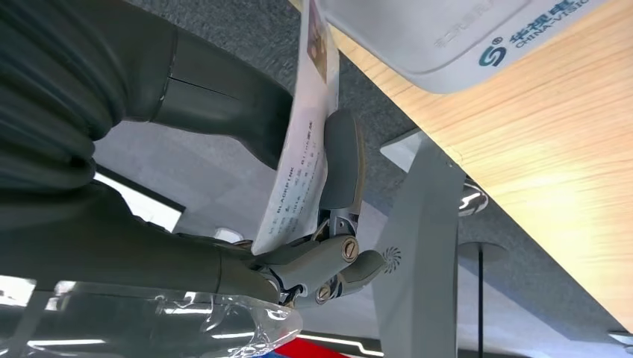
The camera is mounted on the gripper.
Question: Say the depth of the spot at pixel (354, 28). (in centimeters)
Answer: Approximately 12.8 centimeters

